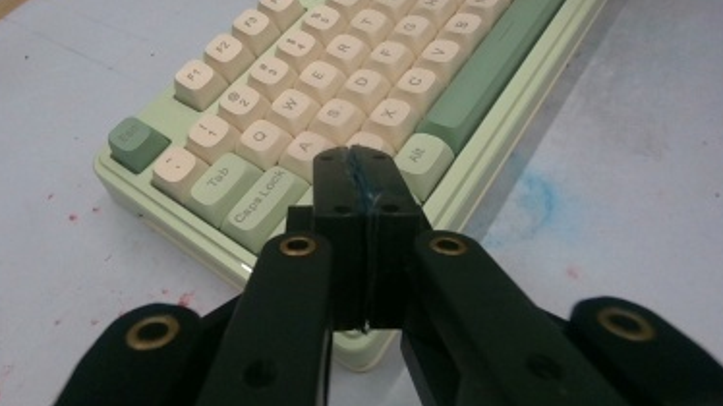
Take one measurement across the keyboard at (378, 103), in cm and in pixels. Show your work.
True span ≈ 20.7 cm
Edges: (96, 174), (569, 56)
Apparent span = √((569 − 96)² + (174 − 56)²) = 487 px
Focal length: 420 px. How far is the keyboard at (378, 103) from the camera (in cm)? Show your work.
Depth = focal length × true span / apparent span = 420 × 20.7 / 487 = 17.9 cm
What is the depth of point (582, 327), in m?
0.062
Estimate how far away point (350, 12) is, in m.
0.193
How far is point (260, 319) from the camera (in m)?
0.062
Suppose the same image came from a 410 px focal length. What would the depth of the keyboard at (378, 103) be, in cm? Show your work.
Depth = focal length × true span / apparent span = 410 × 20.7 / 487 = 17.4 cm
